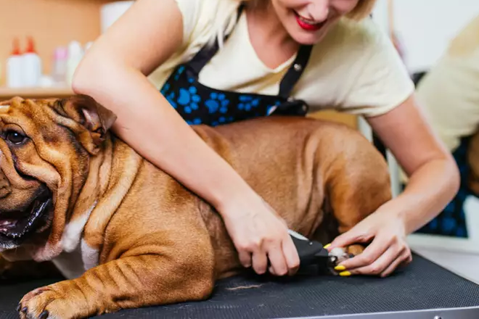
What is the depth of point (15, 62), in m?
2.898
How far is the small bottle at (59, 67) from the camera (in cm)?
299.0
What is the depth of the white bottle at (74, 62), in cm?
289.5
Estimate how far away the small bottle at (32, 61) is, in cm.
290.4
